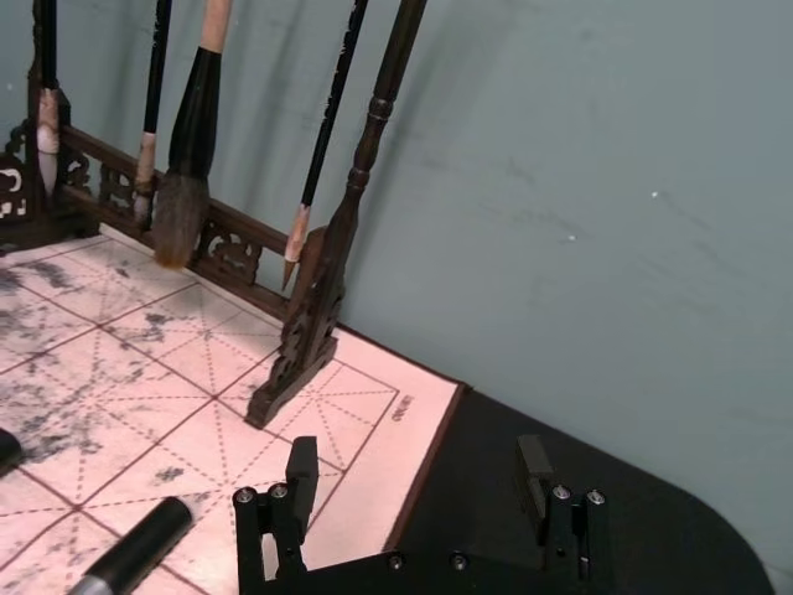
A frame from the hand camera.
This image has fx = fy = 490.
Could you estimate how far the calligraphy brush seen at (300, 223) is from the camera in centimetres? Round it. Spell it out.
twenty-nine centimetres

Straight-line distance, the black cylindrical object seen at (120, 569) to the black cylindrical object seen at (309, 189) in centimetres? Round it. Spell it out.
twenty-one centimetres

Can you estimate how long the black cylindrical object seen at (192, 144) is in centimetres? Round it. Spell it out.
seven centimetres

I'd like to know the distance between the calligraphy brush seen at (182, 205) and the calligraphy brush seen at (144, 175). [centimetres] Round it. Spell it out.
five centimetres

